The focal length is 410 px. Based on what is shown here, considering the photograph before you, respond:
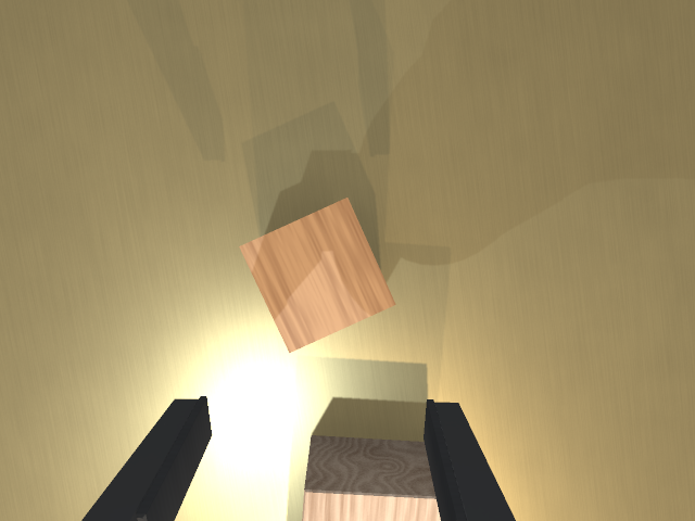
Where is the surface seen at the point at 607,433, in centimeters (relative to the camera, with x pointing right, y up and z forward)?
(13.7, -9.1, 21.5)

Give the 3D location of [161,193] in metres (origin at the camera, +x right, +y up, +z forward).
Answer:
(-0.092, 0.033, 0.202)

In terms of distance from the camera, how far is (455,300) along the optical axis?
0.209 m

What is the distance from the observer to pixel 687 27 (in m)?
0.204

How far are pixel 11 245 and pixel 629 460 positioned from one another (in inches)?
13.14

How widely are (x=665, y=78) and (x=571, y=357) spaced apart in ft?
0.486

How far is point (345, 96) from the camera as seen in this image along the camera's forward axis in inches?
7.93

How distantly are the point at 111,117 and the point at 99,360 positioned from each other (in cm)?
12.0

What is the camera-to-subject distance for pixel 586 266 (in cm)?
21.0

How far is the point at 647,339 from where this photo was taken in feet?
0.698

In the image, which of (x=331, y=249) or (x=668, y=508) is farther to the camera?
(x=668, y=508)

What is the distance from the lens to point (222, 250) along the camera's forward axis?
20.4 centimetres

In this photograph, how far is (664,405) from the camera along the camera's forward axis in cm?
21.5

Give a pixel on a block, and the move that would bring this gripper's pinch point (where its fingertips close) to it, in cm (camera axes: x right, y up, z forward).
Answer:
(317, 275), offset (-0.3, 3.9, 4.3)

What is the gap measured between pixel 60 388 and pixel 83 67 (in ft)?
0.518

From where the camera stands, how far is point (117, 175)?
20.1 centimetres

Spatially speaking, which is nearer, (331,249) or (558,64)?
(331,249)

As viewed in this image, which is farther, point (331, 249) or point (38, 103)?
point (38, 103)
